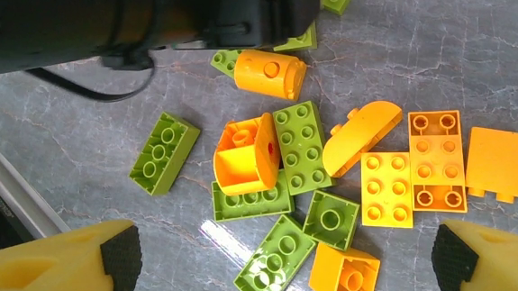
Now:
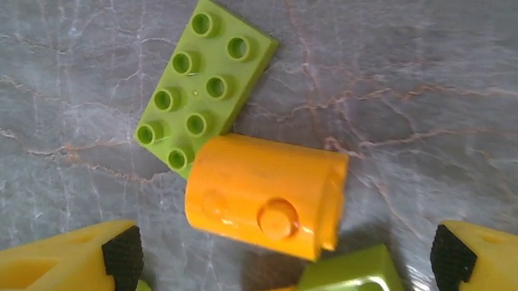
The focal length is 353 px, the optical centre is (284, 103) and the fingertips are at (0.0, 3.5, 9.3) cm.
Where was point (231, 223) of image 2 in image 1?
[252, 72]
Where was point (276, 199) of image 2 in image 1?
[272, 62]
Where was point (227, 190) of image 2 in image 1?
[253, 59]
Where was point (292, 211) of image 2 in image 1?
[278, 65]
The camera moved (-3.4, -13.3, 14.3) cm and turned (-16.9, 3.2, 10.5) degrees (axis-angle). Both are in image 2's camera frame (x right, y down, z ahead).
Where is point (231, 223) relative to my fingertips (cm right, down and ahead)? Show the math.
In image 1: (252, 72)
Lens distortion: small
With the camera's turn undone = (252, 72) rotated by (16.9, -3.2, -10.5) degrees = (213, -30)
Disparity in y = -30 − 223 = -253 px
Pixels from centre = -30 − 103 = -133 px
Depth = (focal length × move down − pixels from centre × move ahead) ÷ disparity = (353 × (-13.3) − (-133) × 14.3) ÷ (-253) = (-4694.9 − (-1901.9)) ÷ (-253) = -2793 ÷ (-253) = 11.0 cm
Right of the camera = (x − centre x) × depth ÷ focal length = (231 − 284) × 11.0 ÷ 353 = -1.7 cm
Down from the camera = (y − centre y) × depth ÷ focal length = (223 − 103) × 11.0 ÷ 353 = 3.7 cm
From the fingertips = (right, down, depth) − fingertips = (-1.7, 3.7, 11.0) − (0.0, 3.5, 9.3) = (-1.7, 0.2, 1.7) cm
Between the fingers? maybe
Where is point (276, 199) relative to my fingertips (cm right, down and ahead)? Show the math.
In image 1: (272, 62)
Lens distortion: small
With the camera's turn undone = (272, 62) rotated by (16.9, -3.2, -10.5) degrees = (232, -45)
Disparity in y = -45 − 199 = -244 px
Pixels from centre = -45 − 103 = -148 px
Depth = (focal length × move down − pixels from centre × move ahead) ÷ disparity = (353 × (-13.3) − (-148) × 14.3) ÷ (-244) = (-4694.9 − (-2116.4)) ÷ (-244) = -2578.5 ÷ (-244) = 10.6 cm
Right of the camera = (x − centre x) × depth ÷ focal length = (276 − 284) × 10.6 ÷ 353 = -0.2 cm
Down from the camera = (y − centre y) × depth ÷ focal length = (199 − 103) × 10.6 ÷ 353 = 2.9 cm
From the fingertips = (right, down, depth) − fingertips = (-0.2, 2.9, 10.6) − (0.0, 3.5, 9.3) = (-0.2, -0.6, 1.3) cm
Between the fingers? maybe
